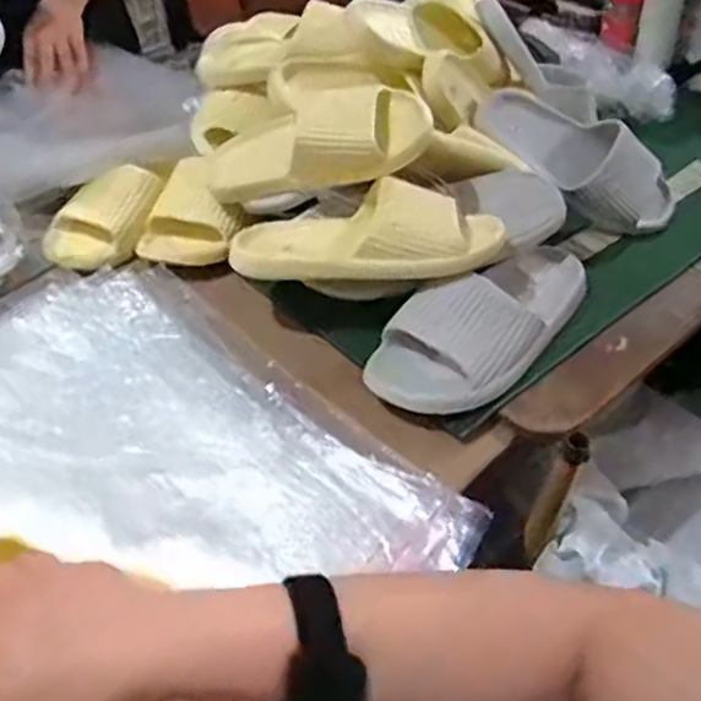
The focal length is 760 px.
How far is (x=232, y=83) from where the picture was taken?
939 millimetres

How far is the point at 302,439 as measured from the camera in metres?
0.599

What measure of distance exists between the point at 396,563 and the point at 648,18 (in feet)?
3.852

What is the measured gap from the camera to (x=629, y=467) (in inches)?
34.96

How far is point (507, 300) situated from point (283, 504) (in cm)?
28.8

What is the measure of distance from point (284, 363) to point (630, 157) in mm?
485

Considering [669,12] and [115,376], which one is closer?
[115,376]

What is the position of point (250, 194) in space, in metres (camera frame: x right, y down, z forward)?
(-0.105, -0.168, 0.808)

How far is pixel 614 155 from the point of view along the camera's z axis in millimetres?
863

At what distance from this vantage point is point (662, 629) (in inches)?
14.19

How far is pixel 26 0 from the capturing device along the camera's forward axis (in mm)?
1189

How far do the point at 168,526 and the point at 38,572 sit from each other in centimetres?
12.9

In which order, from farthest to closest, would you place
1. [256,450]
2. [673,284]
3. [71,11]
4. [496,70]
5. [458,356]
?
1. [71,11]
2. [496,70]
3. [673,284]
4. [458,356]
5. [256,450]

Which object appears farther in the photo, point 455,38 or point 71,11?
point 71,11

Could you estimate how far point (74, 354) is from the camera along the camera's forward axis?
2.153 ft

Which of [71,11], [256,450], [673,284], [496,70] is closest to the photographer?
[256,450]

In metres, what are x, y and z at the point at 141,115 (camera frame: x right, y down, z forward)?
(-0.337, -0.383, 1.236)

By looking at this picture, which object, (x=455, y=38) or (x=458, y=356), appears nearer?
(x=458, y=356)

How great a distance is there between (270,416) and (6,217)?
413 millimetres

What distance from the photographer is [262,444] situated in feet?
1.949

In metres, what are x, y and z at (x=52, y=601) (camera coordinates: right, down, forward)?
(-0.143, 0.120, 0.395)

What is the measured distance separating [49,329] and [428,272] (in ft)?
1.081

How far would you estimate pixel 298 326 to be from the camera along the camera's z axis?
79.1 cm
